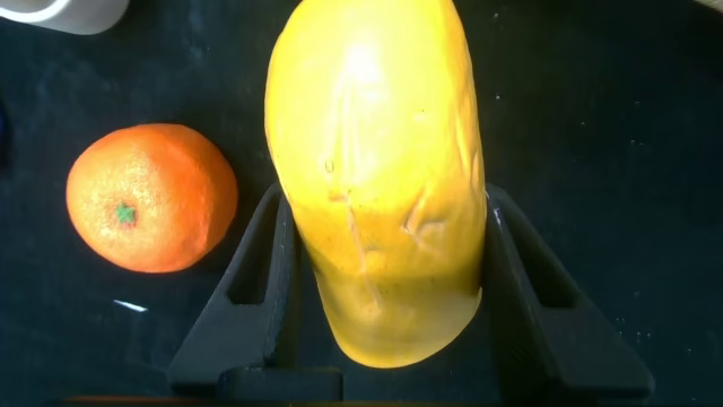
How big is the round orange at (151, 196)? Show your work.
True span ≈ 7.0 cm
Opposite edges: (151, 123), (151, 273)
Apparent span = 273 - 123 = 150 px
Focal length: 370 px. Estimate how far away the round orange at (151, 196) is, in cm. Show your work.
Depth = focal length * true span / apparent span = 370 * 7.0 / 150 = 17.3 cm
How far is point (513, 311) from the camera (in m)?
0.092
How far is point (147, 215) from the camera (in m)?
0.160
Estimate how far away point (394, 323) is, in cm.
11.5
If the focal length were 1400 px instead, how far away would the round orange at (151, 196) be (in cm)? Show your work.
Depth = focal length * true span / apparent span = 1400 * 7.0 / 150 = 65.3 cm
